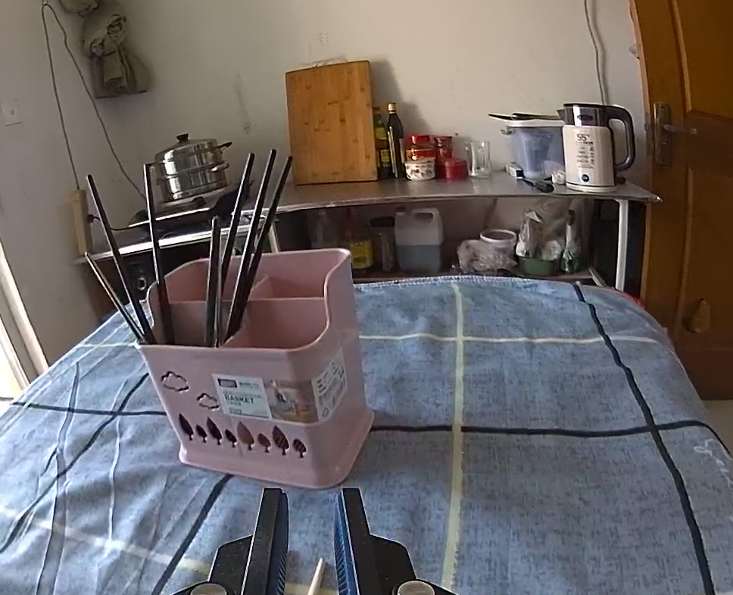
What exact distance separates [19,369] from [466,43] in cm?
189.1

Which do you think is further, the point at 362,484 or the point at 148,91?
the point at 148,91

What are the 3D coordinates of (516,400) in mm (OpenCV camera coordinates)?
(125, 81, 367)

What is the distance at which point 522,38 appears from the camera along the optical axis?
138.8 centimetres

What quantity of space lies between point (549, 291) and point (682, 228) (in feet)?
3.285

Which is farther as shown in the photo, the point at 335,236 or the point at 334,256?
the point at 335,236

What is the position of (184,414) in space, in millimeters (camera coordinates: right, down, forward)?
(-136, 85, 322)

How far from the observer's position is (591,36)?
1331 millimetres

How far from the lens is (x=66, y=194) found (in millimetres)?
1368

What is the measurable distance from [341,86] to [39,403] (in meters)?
1.410

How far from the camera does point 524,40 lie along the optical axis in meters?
1.390

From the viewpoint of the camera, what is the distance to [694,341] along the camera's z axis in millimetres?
1304

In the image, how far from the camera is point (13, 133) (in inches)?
44.63

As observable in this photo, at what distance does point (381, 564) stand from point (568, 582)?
18.8 cm

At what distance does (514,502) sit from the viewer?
10.43 inches

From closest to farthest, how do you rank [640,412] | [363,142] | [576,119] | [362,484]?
[362,484]
[640,412]
[576,119]
[363,142]

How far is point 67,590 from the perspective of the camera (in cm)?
21.3

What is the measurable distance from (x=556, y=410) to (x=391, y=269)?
1.320 meters

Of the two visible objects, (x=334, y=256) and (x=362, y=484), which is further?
(x=334, y=256)

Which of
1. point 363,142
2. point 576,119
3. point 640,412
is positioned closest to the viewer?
point 640,412

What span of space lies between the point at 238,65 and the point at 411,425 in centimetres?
165.9

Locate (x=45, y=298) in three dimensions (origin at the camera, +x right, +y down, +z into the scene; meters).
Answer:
(-1.050, -0.042, 1.284)

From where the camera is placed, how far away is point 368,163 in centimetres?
157.2
